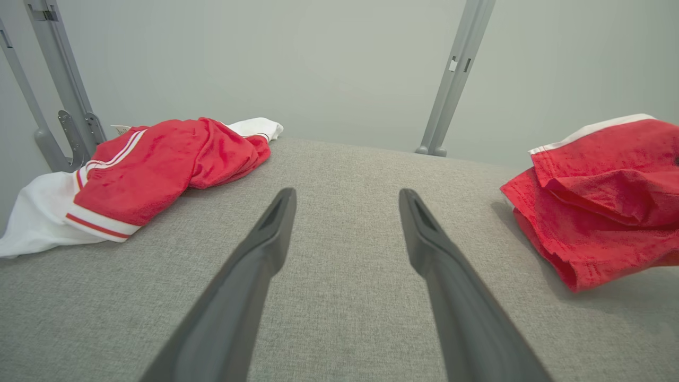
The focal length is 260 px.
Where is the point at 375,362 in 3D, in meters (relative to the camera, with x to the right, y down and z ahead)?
(0.024, 0.118, 0.168)

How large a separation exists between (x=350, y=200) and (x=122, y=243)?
0.22m

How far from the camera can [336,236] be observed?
249 millimetres

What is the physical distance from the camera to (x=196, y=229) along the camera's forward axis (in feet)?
0.78

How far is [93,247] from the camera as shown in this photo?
0.21m

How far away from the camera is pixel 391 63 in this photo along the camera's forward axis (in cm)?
60.8

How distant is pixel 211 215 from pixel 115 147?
132mm

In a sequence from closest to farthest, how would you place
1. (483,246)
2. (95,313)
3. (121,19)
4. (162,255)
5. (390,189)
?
1. (95,313)
2. (162,255)
3. (483,246)
4. (390,189)
5. (121,19)

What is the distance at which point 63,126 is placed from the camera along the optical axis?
0.63m

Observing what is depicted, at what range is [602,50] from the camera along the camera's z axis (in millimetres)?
563

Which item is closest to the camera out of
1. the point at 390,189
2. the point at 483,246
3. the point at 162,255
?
the point at 162,255

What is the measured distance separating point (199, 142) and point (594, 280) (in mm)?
403

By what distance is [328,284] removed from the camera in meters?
0.21

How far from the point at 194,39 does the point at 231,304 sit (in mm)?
680

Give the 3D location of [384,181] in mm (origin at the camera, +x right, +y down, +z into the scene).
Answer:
(60, -2, 339)

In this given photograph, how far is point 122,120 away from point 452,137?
2.935 feet

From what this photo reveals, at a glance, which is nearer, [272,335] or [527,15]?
[272,335]

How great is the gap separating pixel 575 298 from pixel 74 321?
39.7cm

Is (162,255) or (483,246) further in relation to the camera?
(483,246)

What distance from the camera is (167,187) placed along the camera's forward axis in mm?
246

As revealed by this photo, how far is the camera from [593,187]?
22.6cm

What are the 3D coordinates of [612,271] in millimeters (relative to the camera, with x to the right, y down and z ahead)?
(232, 75, 207)

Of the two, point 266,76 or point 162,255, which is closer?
point 162,255
